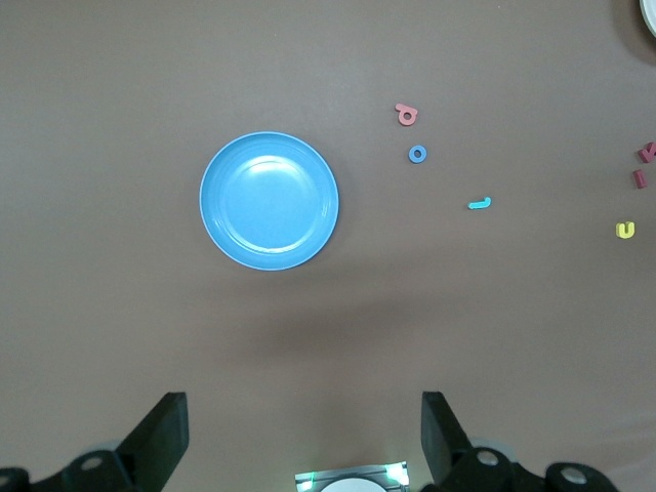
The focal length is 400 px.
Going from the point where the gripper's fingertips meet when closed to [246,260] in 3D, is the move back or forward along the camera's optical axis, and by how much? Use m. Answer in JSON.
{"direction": "forward", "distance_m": 0.422}

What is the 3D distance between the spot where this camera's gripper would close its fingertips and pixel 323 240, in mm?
421

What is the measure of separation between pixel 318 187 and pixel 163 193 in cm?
22.9

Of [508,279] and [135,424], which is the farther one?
[135,424]

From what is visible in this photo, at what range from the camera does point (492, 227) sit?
0.601m

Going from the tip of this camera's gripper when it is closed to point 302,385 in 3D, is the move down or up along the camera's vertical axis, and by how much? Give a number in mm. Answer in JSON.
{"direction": "down", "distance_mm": 159}

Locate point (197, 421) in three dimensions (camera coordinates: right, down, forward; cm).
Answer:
(-22.3, 28.6, 65.9)

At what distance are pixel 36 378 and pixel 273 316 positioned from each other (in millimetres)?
403

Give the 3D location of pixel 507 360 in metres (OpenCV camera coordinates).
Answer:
(0.288, 0.179, 0.644)

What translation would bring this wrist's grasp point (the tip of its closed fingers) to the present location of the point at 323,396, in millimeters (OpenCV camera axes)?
(-3, 177, 488)

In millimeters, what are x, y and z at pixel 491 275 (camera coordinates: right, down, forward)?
(249, 38, 615)

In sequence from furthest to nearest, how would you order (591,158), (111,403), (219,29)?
1. (111,403)
2. (591,158)
3. (219,29)

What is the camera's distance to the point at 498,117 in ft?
1.869

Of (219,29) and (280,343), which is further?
(280,343)

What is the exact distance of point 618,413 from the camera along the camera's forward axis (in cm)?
66.7

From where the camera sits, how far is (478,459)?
0.340ft

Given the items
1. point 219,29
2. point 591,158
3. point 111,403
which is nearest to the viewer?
point 219,29

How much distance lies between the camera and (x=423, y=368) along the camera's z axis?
2.115ft

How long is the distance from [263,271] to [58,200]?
320mm

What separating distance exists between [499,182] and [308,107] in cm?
30.3

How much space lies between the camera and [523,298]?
0.624 meters

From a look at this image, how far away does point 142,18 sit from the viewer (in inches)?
21.13

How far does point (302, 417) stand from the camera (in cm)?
65.9

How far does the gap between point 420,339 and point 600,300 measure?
292 millimetres

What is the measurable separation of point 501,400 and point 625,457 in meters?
0.252

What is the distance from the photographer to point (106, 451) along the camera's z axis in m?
0.107
